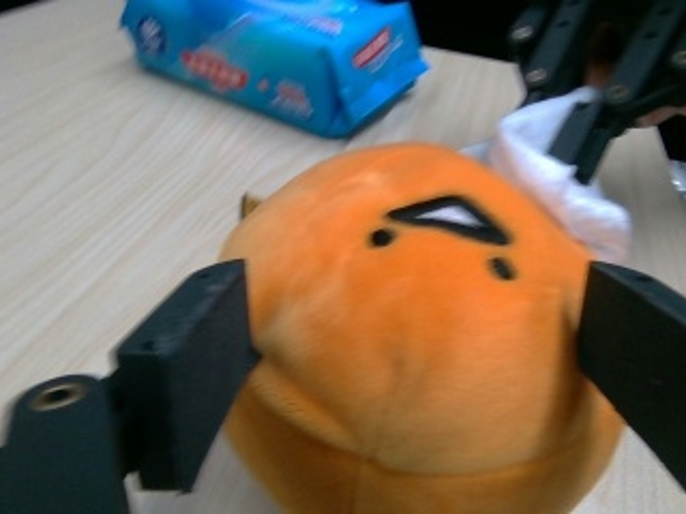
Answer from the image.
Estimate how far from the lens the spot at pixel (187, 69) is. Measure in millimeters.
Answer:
approximately 348 millimeters
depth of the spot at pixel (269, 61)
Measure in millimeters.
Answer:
approximately 304 millimeters
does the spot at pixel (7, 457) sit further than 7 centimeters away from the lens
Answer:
no
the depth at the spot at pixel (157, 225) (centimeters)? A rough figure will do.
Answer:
approximately 25 centimeters
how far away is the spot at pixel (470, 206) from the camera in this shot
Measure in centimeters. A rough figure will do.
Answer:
approximately 11 centimeters
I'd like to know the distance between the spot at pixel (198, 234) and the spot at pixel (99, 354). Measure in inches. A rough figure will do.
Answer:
approximately 3 inches
